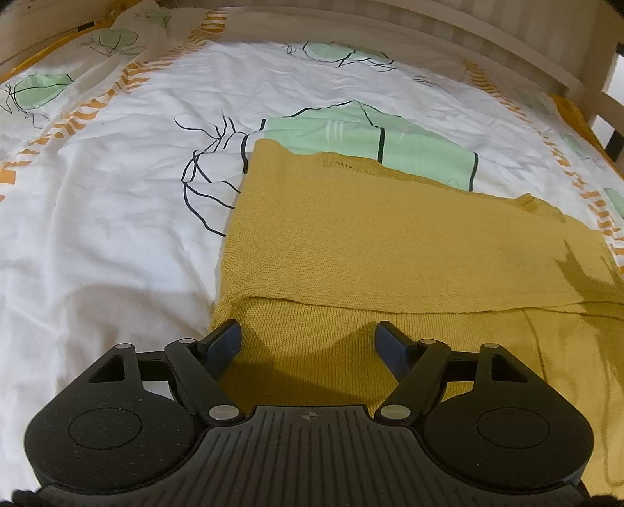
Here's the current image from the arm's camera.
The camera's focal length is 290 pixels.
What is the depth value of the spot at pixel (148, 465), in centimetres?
3.8 centimetres.

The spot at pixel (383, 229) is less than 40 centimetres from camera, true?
Yes.

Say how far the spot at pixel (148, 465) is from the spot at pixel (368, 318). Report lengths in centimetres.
12.4 centimetres.

